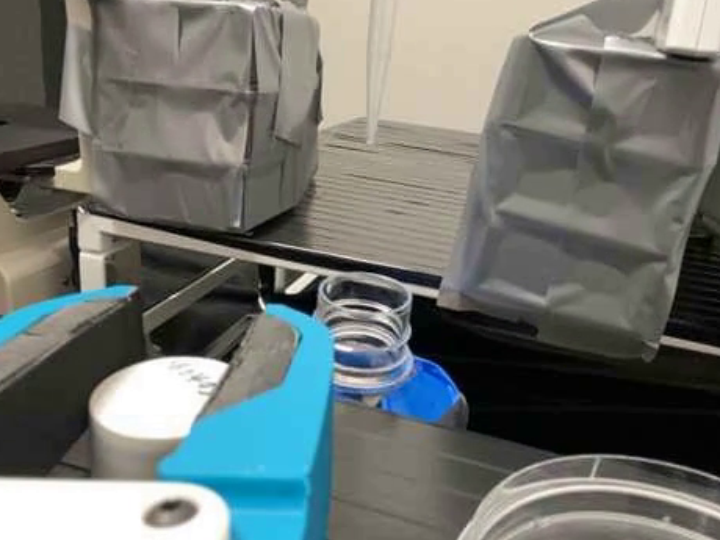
Looking through the camera, the surface at x=346, y=108 is about 860 mm away.
The surface at x=628, y=252 appears at a camera distance of 276 mm.
Between the surface at x=348, y=254 and the surface at x=537, y=93, the one more in the foreground is the surface at x=537, y=93.
The picture puts the surface at x=550, y=522 at a depth of 165 mm.
The depth of the surface at x=666, y=216 is 266 mm.
The depth of the surface at x=597, y=72 is 257 mm.
